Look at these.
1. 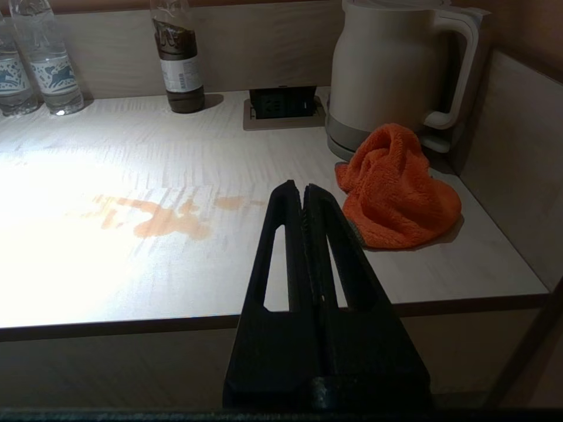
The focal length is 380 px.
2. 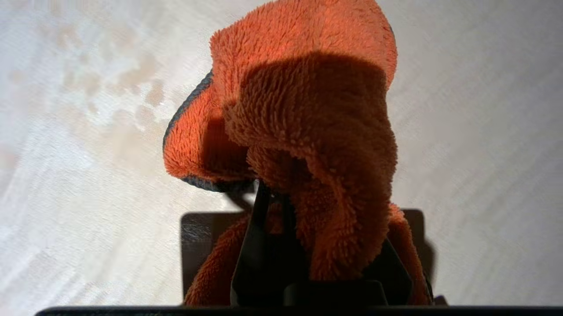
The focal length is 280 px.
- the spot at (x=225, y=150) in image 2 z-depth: 11.8 centimeters.
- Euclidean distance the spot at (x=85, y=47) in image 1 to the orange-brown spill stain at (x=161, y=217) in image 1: 42.3 centimeters.
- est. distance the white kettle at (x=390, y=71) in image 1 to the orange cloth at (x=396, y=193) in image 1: 13.6 centimeters.
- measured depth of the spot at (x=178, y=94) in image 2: 17.3 centimeters.
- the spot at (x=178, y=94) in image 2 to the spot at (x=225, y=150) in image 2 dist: 7.7 centimeters.
